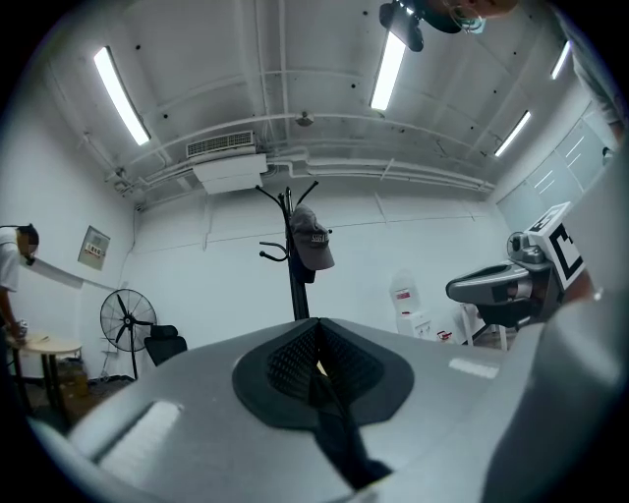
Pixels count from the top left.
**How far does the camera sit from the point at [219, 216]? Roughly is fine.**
194 cm

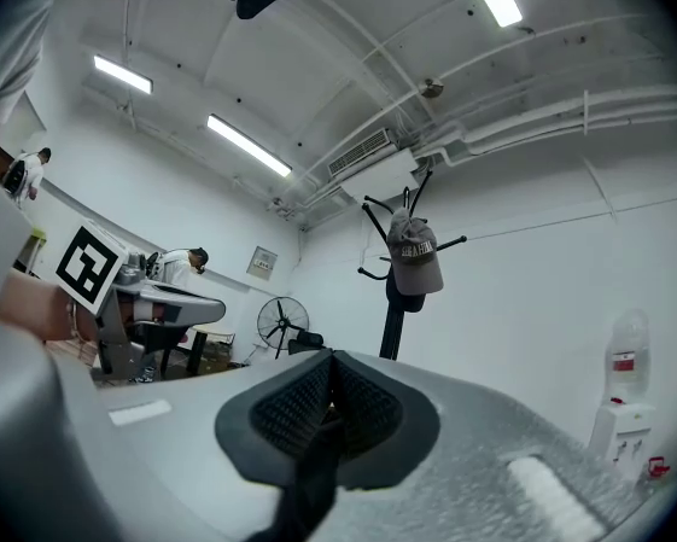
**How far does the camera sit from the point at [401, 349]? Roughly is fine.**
154 cm

